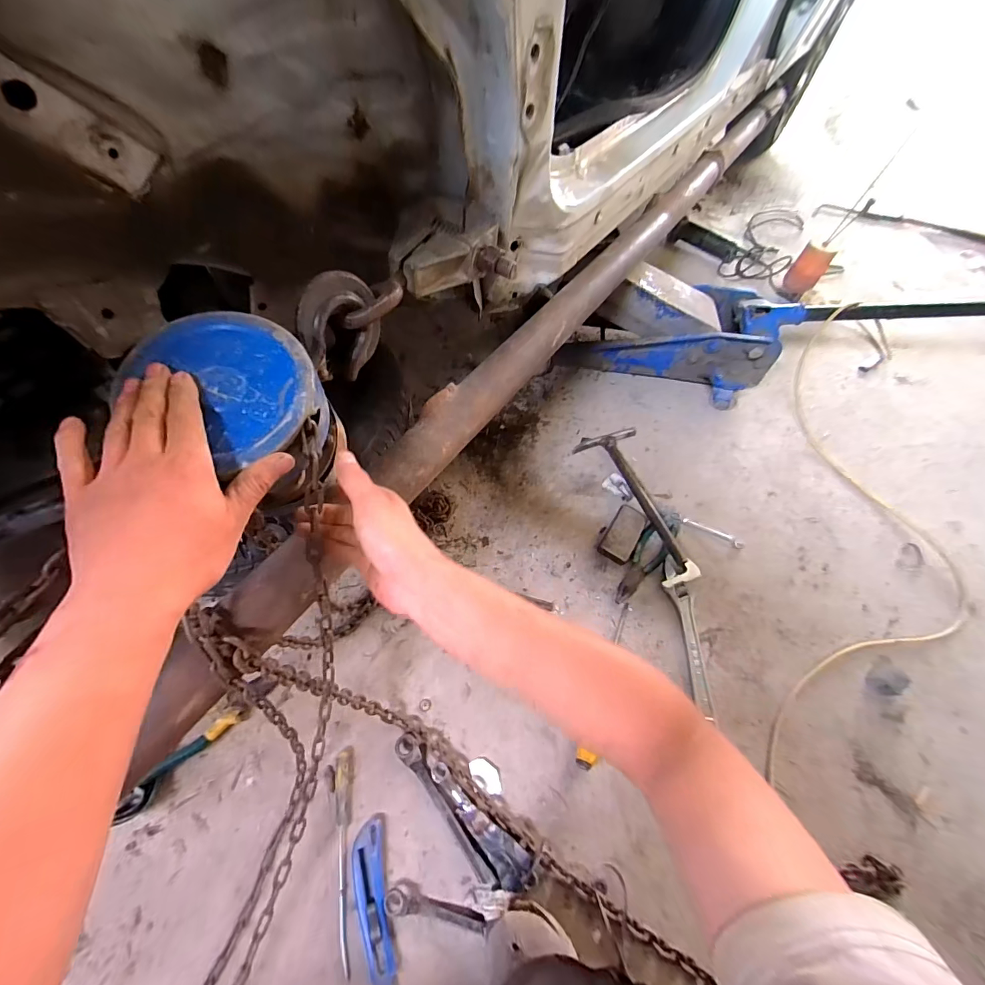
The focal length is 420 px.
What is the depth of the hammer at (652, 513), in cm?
83.0
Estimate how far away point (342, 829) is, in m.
0.534
